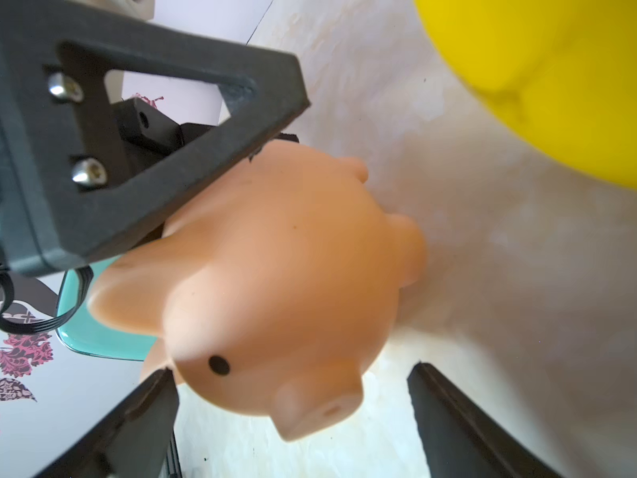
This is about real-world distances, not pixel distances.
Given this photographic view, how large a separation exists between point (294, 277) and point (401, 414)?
9.9cm

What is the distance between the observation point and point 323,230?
8.9 cm

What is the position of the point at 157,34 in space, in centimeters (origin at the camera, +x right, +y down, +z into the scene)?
(-4.6, -5.4, 7.1)

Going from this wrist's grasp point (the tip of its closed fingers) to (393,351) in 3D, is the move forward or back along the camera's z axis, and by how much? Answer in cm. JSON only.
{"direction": "forward", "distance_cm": 4.9}

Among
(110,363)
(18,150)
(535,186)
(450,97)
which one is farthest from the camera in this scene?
(110,363)

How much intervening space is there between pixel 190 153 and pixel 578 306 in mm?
130

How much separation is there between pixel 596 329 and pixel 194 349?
0.12 meters

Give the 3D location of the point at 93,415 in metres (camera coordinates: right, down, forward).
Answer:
(-0.483, 0.352, 0.539)

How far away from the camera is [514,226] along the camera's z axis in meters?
0.11

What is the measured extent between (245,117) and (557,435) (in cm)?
13.6

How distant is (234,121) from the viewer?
7.9 centimetres

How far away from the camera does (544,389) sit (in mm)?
98

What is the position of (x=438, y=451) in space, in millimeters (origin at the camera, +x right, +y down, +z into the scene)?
(36, 60, 87)

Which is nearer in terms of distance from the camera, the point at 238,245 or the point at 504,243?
the point at 238,245

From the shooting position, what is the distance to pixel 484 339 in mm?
114

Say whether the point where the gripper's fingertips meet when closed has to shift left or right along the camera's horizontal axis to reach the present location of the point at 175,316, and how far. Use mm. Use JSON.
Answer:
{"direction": "left", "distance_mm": 37}

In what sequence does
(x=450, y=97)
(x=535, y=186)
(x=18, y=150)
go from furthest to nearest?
(x=450, y=97)
(x=535, y=186)
(x=18, y=150)

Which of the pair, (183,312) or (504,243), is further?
(504,243)

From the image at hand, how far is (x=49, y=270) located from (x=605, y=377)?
162 millimetres

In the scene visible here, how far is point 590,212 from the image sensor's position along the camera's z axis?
0.10 metres

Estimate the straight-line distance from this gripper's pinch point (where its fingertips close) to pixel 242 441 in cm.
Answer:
22.5

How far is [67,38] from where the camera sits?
0.203ft

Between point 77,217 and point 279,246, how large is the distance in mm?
55

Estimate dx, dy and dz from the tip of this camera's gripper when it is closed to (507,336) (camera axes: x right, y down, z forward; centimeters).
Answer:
(7.8, -1.4, 1.2)

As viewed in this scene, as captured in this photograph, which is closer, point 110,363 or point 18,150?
point 18,150

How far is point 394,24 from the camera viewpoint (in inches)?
7.12

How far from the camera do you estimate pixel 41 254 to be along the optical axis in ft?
0.21
